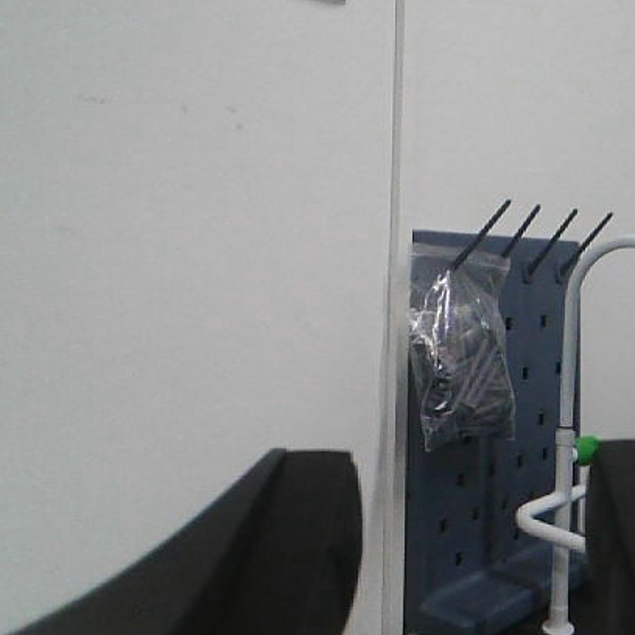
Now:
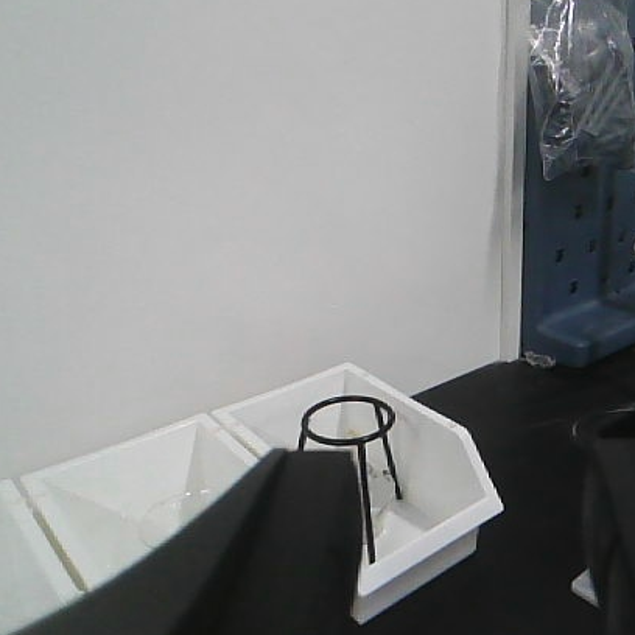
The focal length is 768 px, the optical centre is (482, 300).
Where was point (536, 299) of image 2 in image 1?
[419, 574]
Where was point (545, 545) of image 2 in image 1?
out of view
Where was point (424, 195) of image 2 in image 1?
hidden
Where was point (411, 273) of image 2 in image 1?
hidden
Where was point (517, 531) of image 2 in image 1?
out of view
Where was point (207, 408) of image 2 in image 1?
out of view
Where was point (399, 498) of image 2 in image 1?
out of view
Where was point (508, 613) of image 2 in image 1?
out of view
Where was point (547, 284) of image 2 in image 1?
[430, 557]
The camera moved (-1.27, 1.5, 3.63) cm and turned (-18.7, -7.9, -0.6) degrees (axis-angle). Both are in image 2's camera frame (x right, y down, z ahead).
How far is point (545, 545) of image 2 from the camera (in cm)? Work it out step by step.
Match in image 1: out of view, so can't triangulate
Estimated depth ≈ 71.7 cm
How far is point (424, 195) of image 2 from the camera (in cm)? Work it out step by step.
Match in image 1: hidden, so can't triangulate
Estimated depth ≈ 89.9 cm
